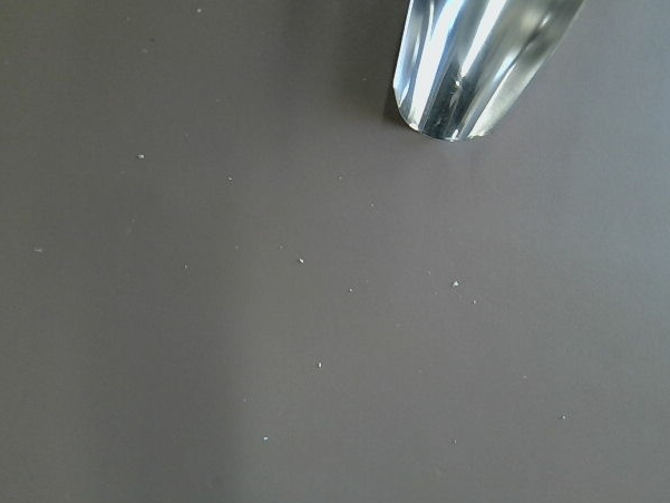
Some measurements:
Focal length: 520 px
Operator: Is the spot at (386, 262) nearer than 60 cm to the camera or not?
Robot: yes
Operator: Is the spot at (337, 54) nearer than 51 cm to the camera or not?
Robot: yes
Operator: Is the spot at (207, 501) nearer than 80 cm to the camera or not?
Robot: yes
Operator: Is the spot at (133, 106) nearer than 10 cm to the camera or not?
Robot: no
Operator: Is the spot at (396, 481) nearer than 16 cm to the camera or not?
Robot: no
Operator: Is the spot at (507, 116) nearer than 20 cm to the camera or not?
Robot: no
